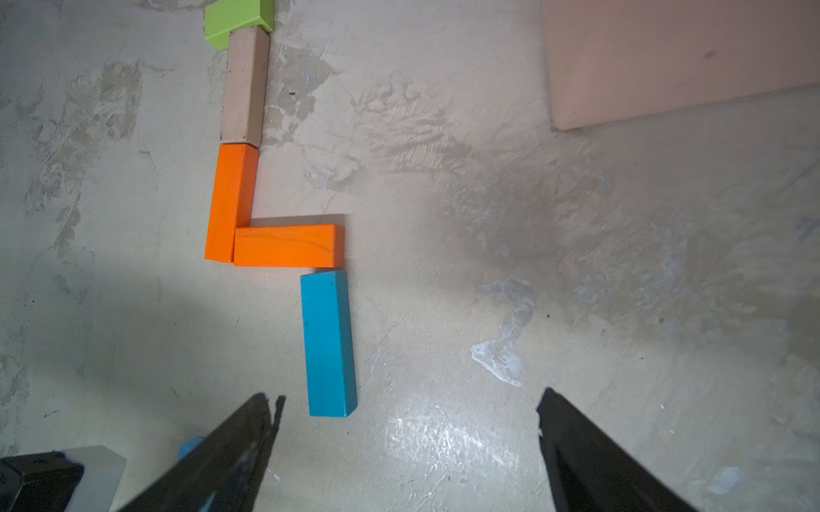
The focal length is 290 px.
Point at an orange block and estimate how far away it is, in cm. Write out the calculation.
Position in the image: (235, 182)
Endpoints: (212, 199), (251, 205)
Apparent size = √((251 - 212)² + (205 - 199)²) = 39 px
Real size ≈ 3.2 cm
Depth = focal length · real size / apparent size = 290 · 3.2 / 39 = 23.8 cm
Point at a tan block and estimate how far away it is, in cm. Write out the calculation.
Position in the image: (246, 80)
Endpoints: (240, 142), (250, 27)
Apparent size = √((250 - 240)² + (142 - 27)²) = 115 px
Real size ≈ 9.2 cm
Depth = focal length · real size / apparent size = 290 · 9.2 / 115 = 23.2 cm
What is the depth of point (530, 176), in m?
0.18
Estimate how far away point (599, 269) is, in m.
0.16
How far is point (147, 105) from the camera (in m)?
0.30
